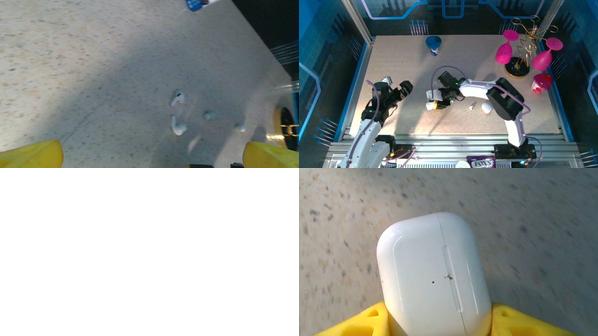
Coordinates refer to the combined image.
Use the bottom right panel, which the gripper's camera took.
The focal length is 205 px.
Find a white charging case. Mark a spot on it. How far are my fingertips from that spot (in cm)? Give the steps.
Where the fingertips would meet: pixel (441, 316), depth: about 9.3 cm
White charging case: pixel (433, 279), depth: about 8.1 cm
Ahead = object depth - fingertip depth = 8.1 - 9.3 = -1.2 cm
Right of the fingertips: about -0.4 cm
Down from the fingertips: about -1.9 cm
Total distance = sqrt(ahead^2 + right^2 + down^2) = sqrt((-1.2)^2 + (-0.4)^2 + (-1.9)^2) = 2.3 cm
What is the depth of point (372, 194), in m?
0.123
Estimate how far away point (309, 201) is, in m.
0.120
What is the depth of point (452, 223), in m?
0.087
